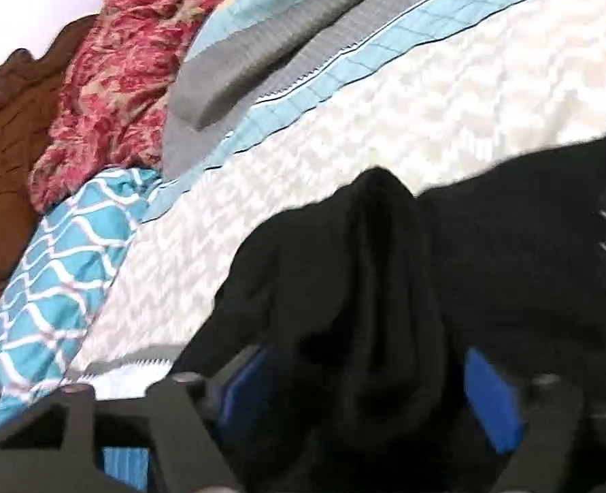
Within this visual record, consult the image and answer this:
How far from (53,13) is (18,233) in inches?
28.51

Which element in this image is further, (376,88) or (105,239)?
(105,239)

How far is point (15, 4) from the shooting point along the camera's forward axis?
1183 mm

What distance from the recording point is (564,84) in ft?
0.84

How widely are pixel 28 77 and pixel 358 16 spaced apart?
965 mm

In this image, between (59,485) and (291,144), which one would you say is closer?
(59,485)

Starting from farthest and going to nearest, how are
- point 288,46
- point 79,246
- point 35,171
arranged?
point 35,171 → point 79,246 → point 288,46

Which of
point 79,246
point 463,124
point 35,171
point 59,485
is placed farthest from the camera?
point 35,171

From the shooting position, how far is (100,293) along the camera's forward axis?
2.633 ft

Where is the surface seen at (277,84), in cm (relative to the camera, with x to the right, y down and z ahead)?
(-3.9, -22.2, 67.6)

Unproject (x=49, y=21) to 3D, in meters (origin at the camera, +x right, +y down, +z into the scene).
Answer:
(-0.773, -0.652, 1.269)

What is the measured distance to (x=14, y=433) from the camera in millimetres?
74

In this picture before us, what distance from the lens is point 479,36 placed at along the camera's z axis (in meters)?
0.37

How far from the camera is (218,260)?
48.1 cm

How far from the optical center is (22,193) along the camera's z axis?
1038 mm

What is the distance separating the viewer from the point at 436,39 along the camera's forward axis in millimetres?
423

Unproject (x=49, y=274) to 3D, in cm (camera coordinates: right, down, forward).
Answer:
(-43.5, 4.8, 79.1)

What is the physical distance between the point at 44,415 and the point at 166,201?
75.1 cm

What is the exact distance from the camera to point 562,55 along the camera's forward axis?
272 millimetres

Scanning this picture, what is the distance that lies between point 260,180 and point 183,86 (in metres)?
0.46

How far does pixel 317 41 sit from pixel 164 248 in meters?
0.34

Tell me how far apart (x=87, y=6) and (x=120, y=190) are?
86.7 cm

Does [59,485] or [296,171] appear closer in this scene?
[59,485]
